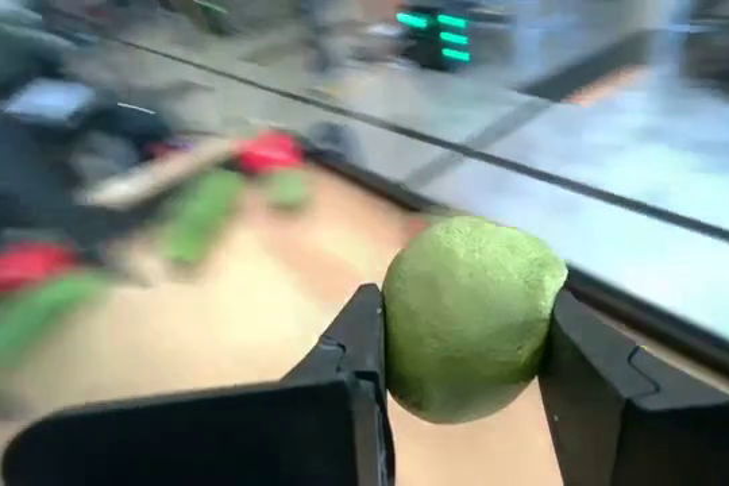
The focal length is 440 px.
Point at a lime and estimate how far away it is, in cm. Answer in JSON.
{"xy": [470, 317], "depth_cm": 9.1}
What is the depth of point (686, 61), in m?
2.766
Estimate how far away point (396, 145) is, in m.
2.669
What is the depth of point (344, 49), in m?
4.072
